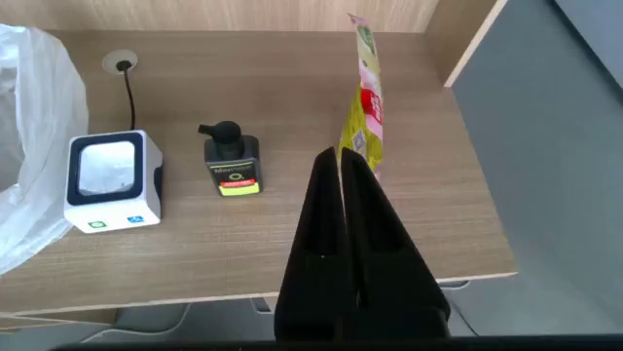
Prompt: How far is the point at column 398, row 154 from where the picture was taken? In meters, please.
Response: About 0.525 m.

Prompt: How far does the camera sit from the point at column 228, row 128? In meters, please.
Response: About 0.364 m.

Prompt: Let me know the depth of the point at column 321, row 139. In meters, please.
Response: About 0.521 m.

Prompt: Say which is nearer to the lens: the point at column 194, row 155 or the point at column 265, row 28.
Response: The point at column 194, row 155.

